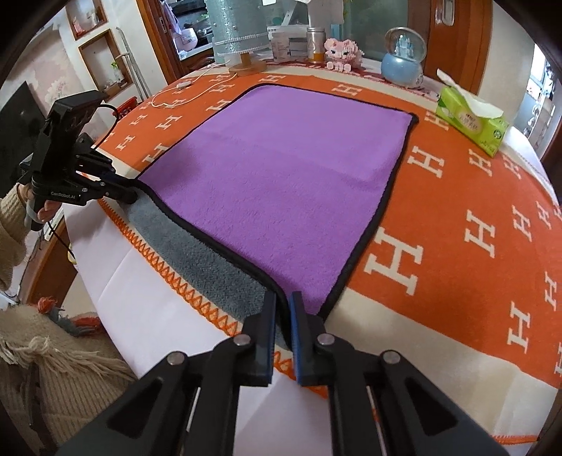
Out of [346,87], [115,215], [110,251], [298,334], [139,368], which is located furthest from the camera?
[346,87]

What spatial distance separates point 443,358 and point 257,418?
0.14m

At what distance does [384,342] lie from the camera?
128 millimetres

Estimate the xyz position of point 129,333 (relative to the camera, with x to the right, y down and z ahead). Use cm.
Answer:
(-14.4, 8.7, 15.1)

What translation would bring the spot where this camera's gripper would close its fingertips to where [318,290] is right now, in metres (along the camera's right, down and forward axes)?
(0.025, -0.001, 0.021)

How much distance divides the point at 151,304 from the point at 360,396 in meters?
0.18

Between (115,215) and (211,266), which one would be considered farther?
(115,215)

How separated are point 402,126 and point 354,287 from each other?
23.7cm

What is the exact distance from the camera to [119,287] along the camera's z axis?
17.5 centimetres

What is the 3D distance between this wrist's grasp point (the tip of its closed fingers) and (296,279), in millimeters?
30

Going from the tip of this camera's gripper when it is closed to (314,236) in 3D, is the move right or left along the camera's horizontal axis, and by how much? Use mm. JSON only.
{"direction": "right", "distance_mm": 25}

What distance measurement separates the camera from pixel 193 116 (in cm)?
32.2

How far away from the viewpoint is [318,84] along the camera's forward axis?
0.33 m

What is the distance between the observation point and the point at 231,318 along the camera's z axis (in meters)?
0.15

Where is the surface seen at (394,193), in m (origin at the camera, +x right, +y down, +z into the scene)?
(0.110, -0.047, 0.187)

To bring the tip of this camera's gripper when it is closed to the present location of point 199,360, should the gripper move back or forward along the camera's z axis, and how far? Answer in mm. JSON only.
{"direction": "back", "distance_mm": 59}

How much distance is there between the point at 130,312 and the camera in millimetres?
161

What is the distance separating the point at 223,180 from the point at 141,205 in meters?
0.10

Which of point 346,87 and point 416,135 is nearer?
point 416,135

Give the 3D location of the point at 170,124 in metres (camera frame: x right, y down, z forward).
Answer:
(-0.211, -0.222, 0.324)

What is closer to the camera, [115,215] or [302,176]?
[302,176]

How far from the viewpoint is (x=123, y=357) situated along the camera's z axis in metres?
0.14

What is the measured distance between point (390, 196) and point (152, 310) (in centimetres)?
24.5

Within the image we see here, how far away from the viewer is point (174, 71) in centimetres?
94.1

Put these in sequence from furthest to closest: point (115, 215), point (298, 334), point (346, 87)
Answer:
point (346, 87)
point (115, 215)
point (298, 334)

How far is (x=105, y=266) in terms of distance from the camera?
0.19 meters

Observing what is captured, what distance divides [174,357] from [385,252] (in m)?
0.16
